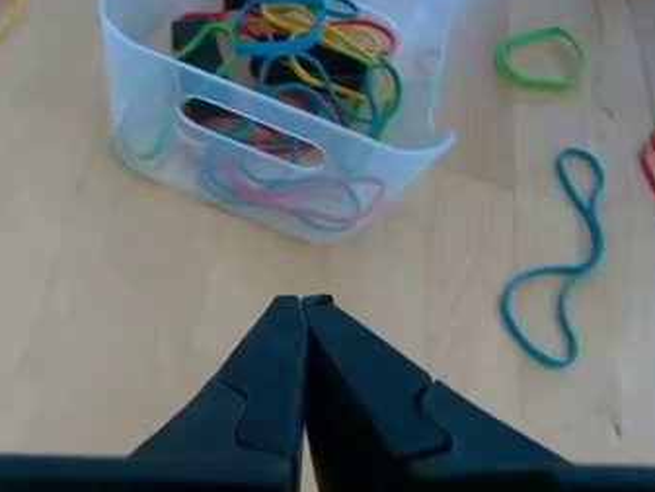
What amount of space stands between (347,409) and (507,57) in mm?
374

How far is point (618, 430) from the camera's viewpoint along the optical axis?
297 millimetres

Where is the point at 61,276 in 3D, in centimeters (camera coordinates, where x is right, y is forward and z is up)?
(-10.6, 24.0, -1.2)

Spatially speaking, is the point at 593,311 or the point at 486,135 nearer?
the point at 593,311

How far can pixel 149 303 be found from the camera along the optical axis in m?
0.248

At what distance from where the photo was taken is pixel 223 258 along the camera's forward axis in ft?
0.884

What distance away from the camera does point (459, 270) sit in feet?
1.017

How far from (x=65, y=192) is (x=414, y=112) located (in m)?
0.192

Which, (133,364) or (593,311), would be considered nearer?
(133,364)

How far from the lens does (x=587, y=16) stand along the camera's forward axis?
460 mm

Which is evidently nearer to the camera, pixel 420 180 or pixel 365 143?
pixel 365 143

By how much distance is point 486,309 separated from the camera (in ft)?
0.999

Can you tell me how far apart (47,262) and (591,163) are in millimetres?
299

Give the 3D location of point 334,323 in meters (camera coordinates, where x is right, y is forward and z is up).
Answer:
(0.001, 0.094, -0.011)

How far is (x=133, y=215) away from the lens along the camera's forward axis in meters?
0.264

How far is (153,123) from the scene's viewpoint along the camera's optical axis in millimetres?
242

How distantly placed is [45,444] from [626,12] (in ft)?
1.546
